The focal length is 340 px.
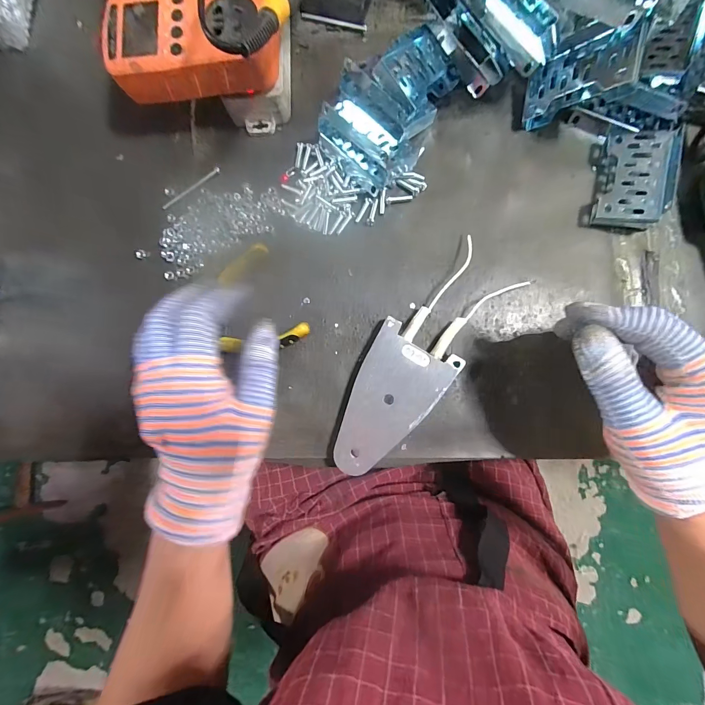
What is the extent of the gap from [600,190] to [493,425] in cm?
22.5

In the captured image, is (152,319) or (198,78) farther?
(198,78)

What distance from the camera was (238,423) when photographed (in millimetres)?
197

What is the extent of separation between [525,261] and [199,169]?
0.307 m

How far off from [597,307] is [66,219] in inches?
18.03

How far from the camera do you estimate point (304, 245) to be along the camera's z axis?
29.8 centimetres

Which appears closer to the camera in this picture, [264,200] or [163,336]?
[163,336]

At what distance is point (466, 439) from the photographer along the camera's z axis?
11.07 inches

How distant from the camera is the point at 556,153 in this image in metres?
0.299

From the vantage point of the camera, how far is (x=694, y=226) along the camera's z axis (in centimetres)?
28.3

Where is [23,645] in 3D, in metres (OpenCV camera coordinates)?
(-1.068, 0.951, 1.092)

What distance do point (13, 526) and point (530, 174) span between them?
174.9 centimetres

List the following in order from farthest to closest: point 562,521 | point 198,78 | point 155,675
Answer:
1. point 562,521
2. point 198,78
3. point 155,675

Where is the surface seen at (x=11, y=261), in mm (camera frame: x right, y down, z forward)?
(-326, -87, 322)

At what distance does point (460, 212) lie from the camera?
0.296 metres

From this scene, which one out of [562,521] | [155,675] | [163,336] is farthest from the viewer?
[562,521]

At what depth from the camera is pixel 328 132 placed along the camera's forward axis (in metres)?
0.286

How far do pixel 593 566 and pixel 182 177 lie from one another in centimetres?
134.6

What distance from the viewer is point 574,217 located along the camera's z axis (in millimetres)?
294

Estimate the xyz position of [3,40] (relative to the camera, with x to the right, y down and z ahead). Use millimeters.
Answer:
(-342, -306, 330)

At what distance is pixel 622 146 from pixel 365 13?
259 millimetres

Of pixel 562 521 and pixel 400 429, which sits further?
pixel 562 521

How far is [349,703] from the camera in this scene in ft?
0.580
